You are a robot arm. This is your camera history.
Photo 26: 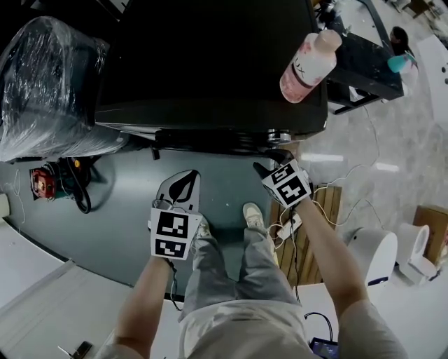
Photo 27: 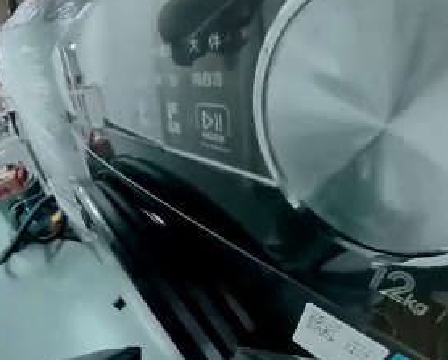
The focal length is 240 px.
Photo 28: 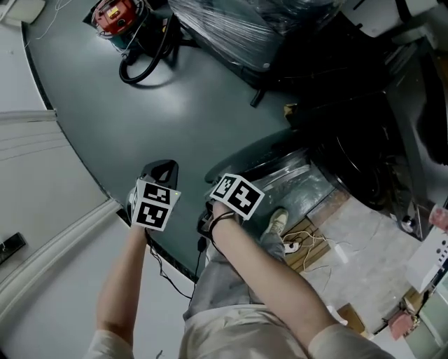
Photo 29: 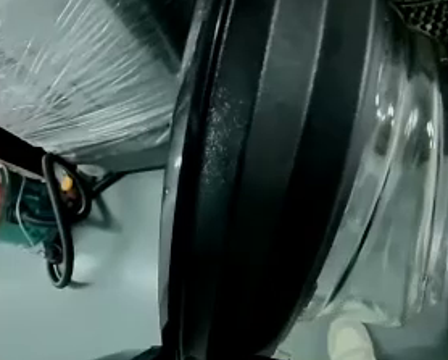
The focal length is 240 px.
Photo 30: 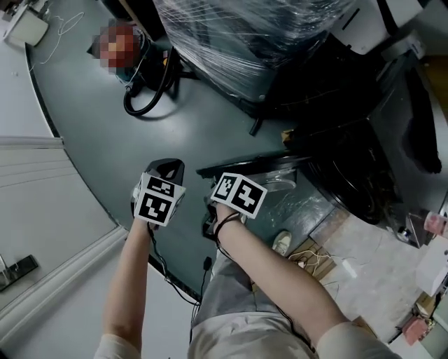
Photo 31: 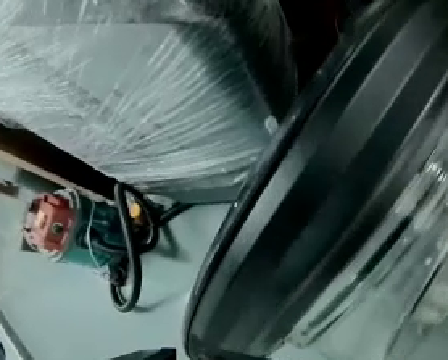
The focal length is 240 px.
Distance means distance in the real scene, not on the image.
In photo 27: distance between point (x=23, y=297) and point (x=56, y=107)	92.3cm
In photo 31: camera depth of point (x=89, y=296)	104.2cm
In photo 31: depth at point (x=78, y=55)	36.3cm
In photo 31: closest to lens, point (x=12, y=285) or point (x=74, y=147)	point (x=74, y=147)
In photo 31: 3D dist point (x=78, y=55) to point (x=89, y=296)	114.7cm
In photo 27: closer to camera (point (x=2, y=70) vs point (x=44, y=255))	point (x=2, y=70)
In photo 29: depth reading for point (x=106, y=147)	72.7cm
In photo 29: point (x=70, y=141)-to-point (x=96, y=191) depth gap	27.1cm
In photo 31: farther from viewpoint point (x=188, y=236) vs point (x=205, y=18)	point (x=188, y=236)
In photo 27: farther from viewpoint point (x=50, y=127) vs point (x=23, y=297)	point (x=23, y=297)
